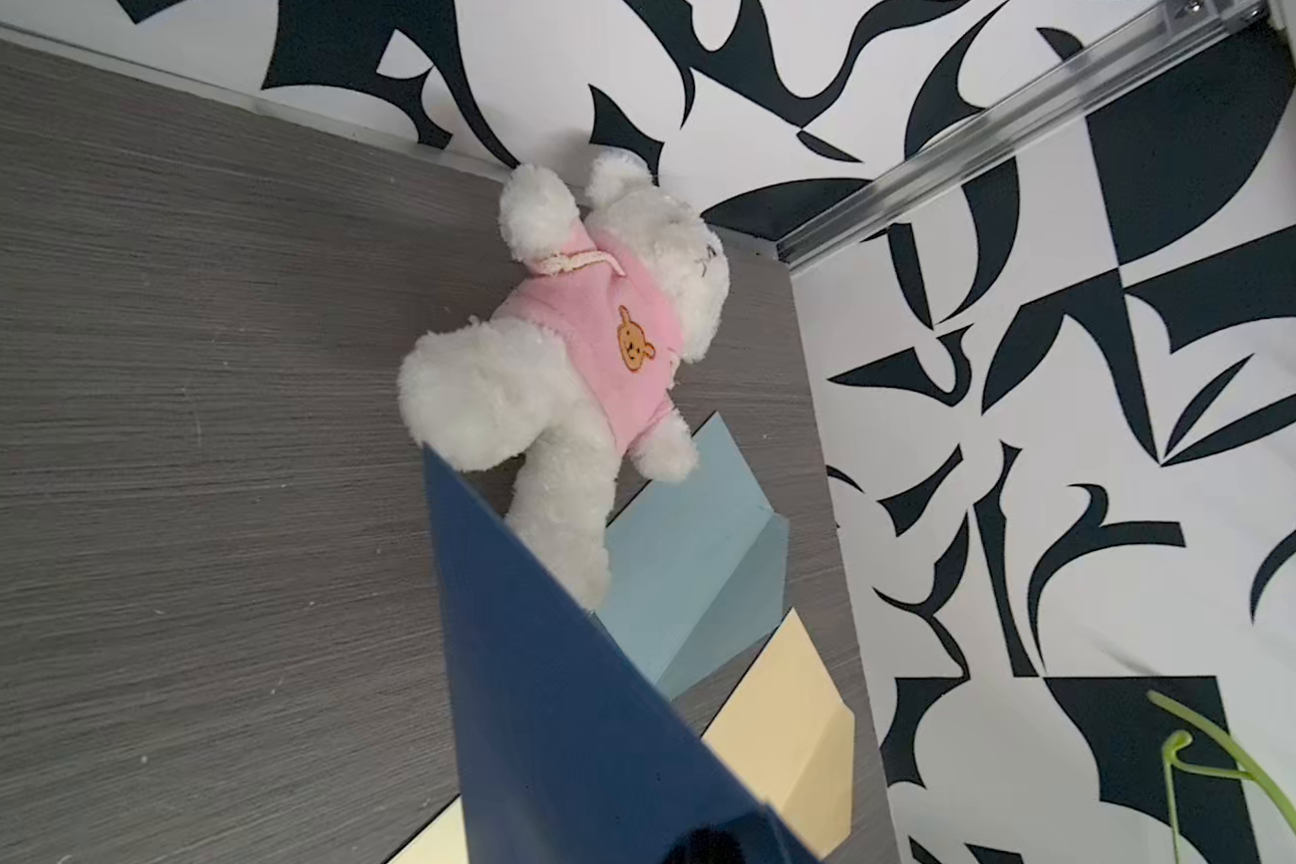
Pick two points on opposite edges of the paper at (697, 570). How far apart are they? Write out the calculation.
True size ≈ 14.9 cm
Edge pixels: (641, 492), (750, 644)
Apparent size = sqrt((750 - 641)^2 + (644 - 492)^2) = 187 px
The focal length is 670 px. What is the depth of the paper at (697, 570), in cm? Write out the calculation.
Depth = focal length * true size / apparent size = 670 * 14.9 / 187 = 53.4 cm
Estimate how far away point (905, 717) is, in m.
0.75
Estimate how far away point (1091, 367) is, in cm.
59.4
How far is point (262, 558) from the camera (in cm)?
35.6
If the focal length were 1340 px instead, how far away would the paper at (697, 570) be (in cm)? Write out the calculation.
Depth = focal length * true size / apparent size = 1340 * 14.9 / 187 = 106.8 cm
